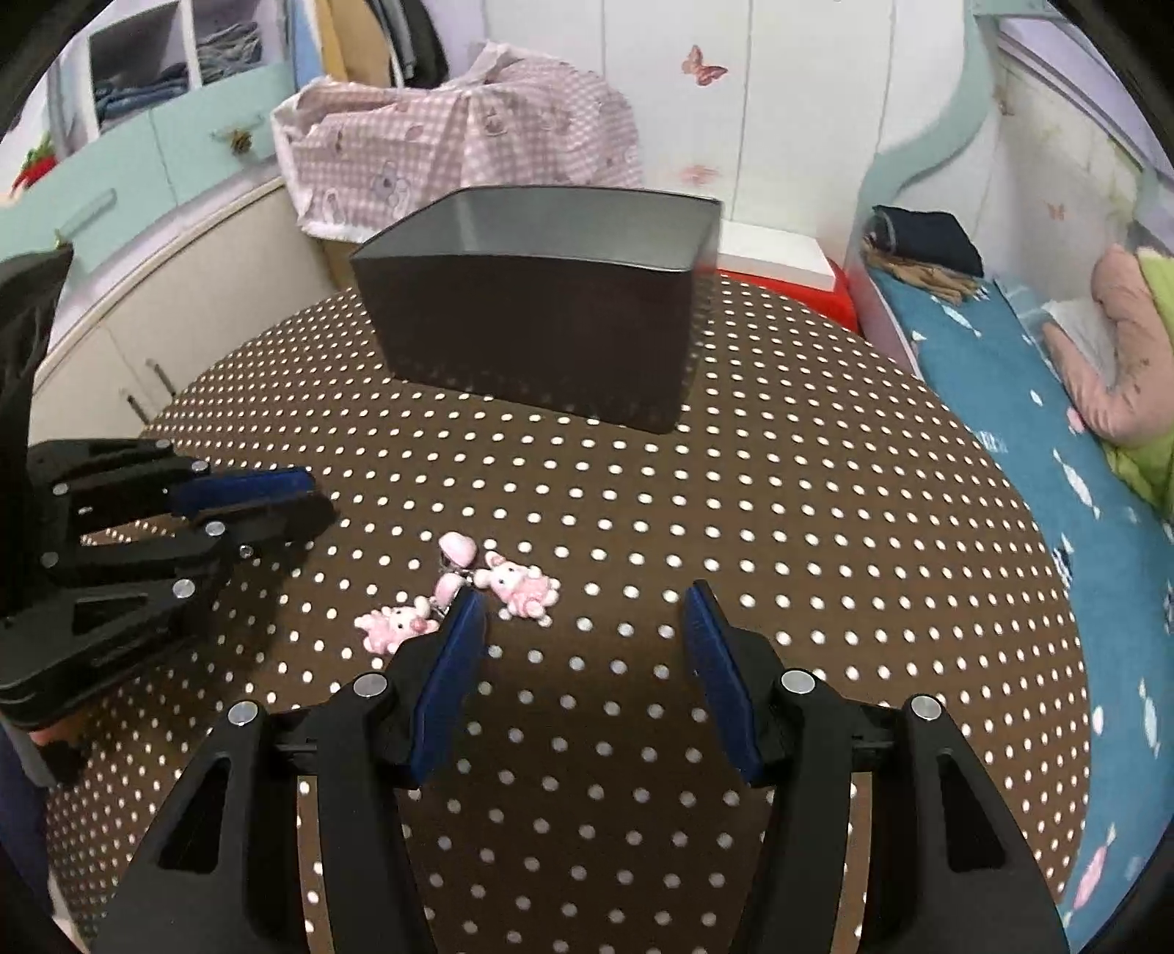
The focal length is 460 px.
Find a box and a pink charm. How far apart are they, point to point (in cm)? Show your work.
Box: at (572, 299), depth ≈ 14.1 cm
Pink charm: at (527, 591), depth ≈ 13.3 cm
Offset across the image ≈ 9.4 cm
Depth offset = 14.1 - 13.3 = 0.8 cm
Straight-line distance = √(offset across the image² + depth offset²) = √(9.4² + 0.8²) = 9.4 cm
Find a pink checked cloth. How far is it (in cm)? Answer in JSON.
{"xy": [365, 157], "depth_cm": 57.2}
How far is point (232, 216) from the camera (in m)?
0.541
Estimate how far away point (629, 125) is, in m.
0.907
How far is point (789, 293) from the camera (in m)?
0.993
